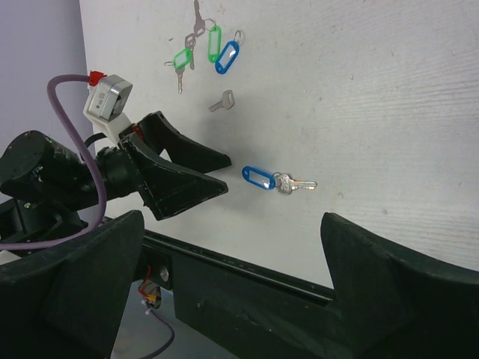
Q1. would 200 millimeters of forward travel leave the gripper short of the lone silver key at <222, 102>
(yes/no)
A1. yes

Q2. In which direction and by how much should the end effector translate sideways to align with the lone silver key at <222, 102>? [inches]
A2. left: 0.7 inches

